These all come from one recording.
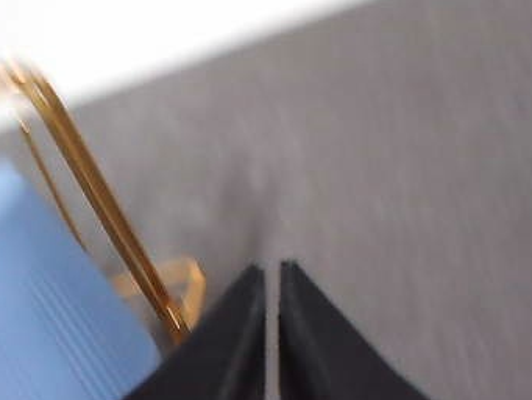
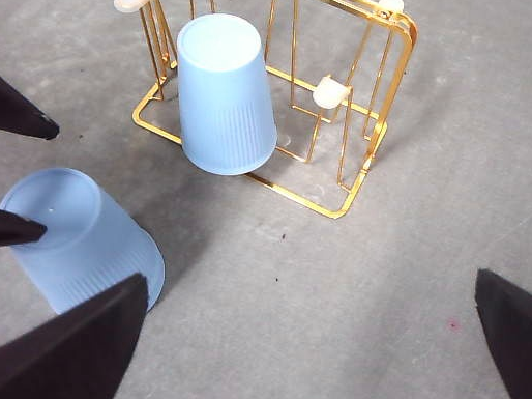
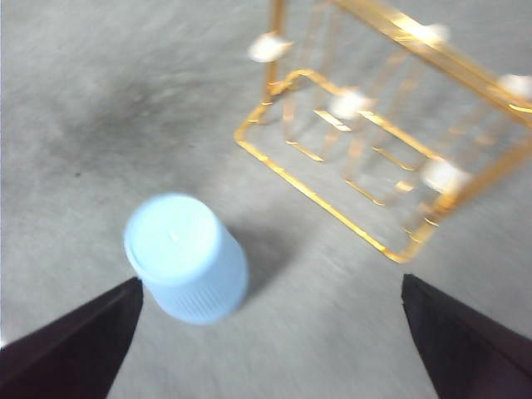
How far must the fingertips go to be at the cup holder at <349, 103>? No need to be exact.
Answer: around 0.19m
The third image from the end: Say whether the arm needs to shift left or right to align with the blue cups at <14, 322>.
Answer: left
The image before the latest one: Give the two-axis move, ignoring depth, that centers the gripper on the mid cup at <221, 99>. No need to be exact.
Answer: left 0.06m; up 0.00m
